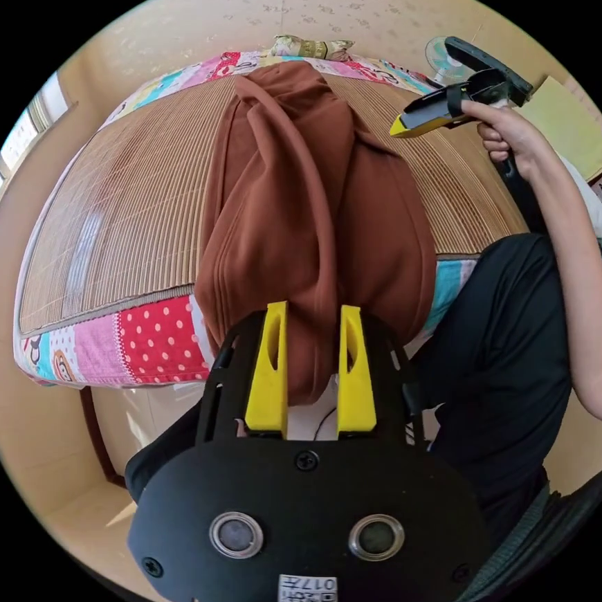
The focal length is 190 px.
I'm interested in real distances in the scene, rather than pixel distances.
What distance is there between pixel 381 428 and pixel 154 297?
27.2 cm

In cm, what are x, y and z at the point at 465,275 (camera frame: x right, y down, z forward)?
(27.4, -4.6, 25.3)

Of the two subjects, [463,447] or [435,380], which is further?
[435,380]

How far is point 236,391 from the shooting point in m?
0.072

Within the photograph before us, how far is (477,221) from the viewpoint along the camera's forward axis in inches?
10.79

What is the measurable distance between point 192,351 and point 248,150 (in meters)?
0.322

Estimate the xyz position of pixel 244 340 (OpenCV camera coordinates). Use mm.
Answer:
(-28, 19, 95)

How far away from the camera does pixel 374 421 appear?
5.8 centimetres

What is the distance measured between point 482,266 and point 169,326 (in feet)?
1.532

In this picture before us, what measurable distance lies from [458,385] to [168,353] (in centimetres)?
44.0

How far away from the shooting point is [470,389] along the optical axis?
8.40 inches

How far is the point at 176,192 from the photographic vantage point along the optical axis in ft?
0.850

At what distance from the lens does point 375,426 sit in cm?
5.8

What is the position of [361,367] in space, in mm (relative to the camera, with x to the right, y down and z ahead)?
(26, 29, 79)

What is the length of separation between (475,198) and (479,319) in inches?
12.00

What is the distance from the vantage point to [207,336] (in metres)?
0.211

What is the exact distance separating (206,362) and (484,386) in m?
0.389

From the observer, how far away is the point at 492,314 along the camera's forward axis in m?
0.196

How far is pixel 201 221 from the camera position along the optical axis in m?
0.242
